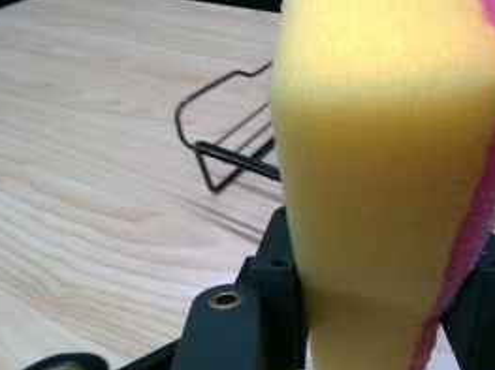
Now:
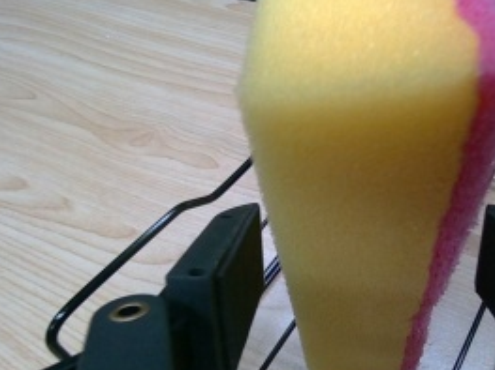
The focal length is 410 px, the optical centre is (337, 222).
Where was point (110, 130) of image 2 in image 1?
[172, 76]
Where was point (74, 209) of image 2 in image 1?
[154, 113]
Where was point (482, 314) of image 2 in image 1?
hidden
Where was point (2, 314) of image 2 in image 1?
[117, 157]
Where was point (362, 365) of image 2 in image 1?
on the gripper
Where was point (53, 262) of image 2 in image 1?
[144, 135]
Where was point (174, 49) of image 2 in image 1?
[211, 36]
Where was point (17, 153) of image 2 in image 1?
[111, 88]
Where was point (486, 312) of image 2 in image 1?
hidden
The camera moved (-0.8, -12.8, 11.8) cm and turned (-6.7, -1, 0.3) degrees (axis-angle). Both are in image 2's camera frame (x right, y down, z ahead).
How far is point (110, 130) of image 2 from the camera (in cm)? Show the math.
Match in image 1: (172, 76)
Lens distortion: small
Corrected for the turn = (172, 76) rotated by (6.7, 1, -0.3) degrees = (171, 22)
Disparity in y = 22 - 130 = -108 px
Pixels from centre = 22 - 222 = -200 px
Depth = (focal length · move down - pixels from centre · move ahead) / disparity = (410 · (-12.8) - (-200) · 11.8) / (-108) = (-5248 - (-2360)) / (-108) = -2888 / (-108) = 26.7 cm
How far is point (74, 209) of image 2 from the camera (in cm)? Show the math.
Match in image 1: (154, 113)
Lens distortion: small
Corrected for the turn = (154, 113) rotated by (6.7, 1, -0.3) degrees = (155, 62)
Disparity in y = 62 - 209 = -147 px
Pixels from centre = 62 - 222 = -160 px
Depth = (focal length · move down - pixels from centre · move ahead) / disparity = (410 · (-12.8) - (-160) · 11.8) / (-147) = (-5248 - (-1888)) / (-147) = -3360 / (-147) = 22.9 cm
